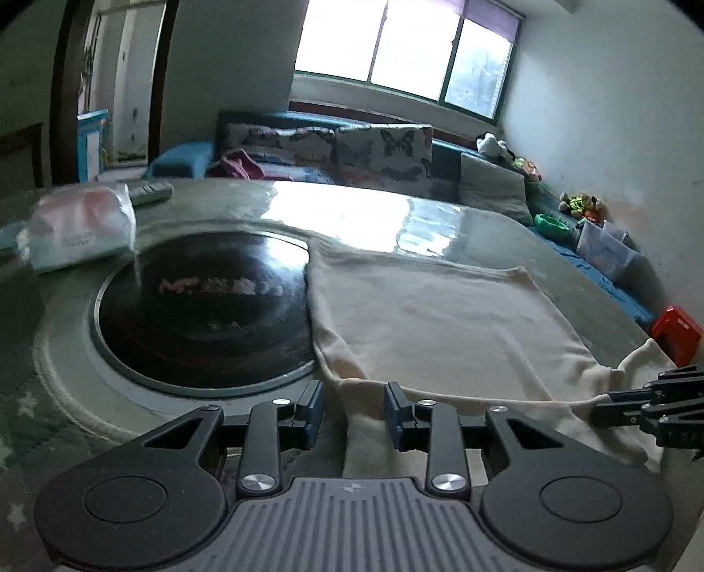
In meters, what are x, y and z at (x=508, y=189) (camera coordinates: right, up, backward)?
(1.098, 0.857, -2.045)

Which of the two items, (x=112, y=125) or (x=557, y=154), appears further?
(x=112, y=125)

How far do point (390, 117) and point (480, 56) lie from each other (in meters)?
1.317

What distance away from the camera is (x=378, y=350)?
239 mm

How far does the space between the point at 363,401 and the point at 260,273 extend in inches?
7.05

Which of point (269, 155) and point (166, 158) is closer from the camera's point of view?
point (166, 158)

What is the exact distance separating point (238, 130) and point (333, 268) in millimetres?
1609

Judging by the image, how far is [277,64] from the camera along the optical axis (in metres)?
1.481

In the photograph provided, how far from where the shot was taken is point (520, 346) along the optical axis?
27.4 cm

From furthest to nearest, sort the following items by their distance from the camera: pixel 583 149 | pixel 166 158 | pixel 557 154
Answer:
pixel 557 154 > pixel 583 149 > pixel 166 158

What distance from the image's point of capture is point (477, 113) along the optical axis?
2.616 metres

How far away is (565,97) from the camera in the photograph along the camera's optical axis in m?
1.847

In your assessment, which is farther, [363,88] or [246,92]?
[363,88]

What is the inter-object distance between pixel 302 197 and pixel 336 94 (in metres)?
2.276

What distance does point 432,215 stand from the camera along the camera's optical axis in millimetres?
550

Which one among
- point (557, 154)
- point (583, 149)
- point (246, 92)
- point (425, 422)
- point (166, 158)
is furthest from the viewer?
point (557, 154)

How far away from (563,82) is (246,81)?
2462mm

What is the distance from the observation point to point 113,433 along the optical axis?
13.7cm

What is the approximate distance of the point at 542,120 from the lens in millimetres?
2150

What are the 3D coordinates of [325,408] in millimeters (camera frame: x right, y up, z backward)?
(-17, -57, -184)

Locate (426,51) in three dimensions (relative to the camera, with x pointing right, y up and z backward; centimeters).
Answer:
(62.8, 227.2, -216.6)

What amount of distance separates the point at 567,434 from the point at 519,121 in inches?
126.24

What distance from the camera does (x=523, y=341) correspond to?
0.920 ft
